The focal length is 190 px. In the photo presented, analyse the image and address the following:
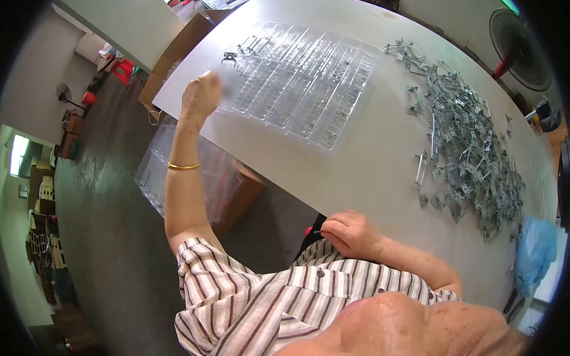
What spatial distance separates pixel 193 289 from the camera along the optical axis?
0.206 m

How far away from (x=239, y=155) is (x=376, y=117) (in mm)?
370

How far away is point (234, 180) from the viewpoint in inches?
28.41

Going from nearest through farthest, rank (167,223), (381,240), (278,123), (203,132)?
1. (167,223)
2. (381,240)
3. (278,123)
4. (203,132)

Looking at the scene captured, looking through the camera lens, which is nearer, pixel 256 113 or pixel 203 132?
pixel 256 113

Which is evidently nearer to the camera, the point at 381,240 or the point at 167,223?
the point at 167,223

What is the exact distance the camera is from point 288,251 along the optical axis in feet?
3.720

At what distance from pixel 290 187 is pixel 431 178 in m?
0.364

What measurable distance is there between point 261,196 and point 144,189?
2.364 ft

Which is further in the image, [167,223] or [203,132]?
[203,132]

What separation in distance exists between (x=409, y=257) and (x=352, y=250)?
0.439 feet

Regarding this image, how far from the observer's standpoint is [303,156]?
0.449m

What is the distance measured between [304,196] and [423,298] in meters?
0.336

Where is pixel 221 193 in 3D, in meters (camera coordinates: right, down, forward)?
(-0.219, 0.054, 0.636)

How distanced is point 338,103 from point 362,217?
0.250 metres

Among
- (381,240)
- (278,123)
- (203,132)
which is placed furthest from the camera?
(203,132)

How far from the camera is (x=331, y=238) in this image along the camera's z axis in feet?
1.183

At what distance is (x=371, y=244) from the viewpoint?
0.335m

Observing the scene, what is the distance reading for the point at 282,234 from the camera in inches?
45.62

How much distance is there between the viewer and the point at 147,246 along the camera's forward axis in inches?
51.43

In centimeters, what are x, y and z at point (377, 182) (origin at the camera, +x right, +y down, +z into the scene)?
(21.4, 1.0, 40.7)

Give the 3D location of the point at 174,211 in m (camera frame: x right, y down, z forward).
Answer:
(-0.199, 0.060, 0.299)

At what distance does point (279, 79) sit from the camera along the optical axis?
17.10 inches
